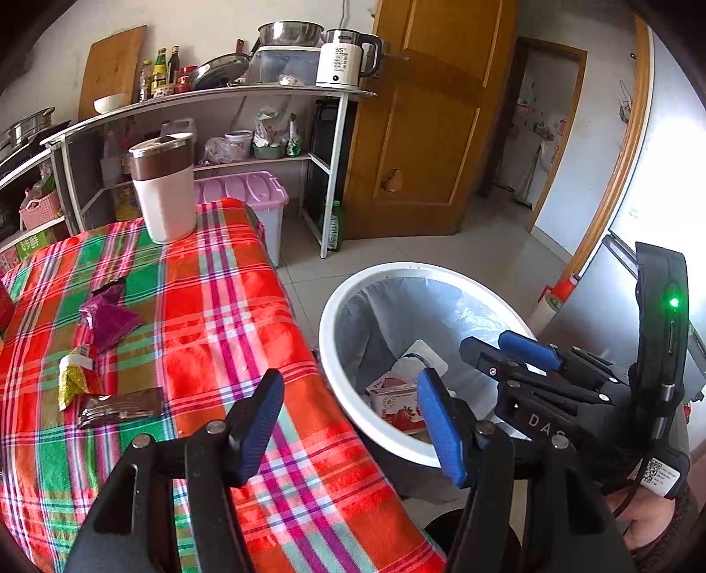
Given the white-and-brown tumbler at [164, 187] and the spot at pixel [421, 199], the farther one from the lens is the spot at pixel [421, 199].
Seen from the camera, the strawberry carton at [395, 403] lies at a depth of 10 inches.
Of the tabletop at [247, 309] and the spot at pixel [457, 138], the lower depth value goes to the tabletop at [247, 309].
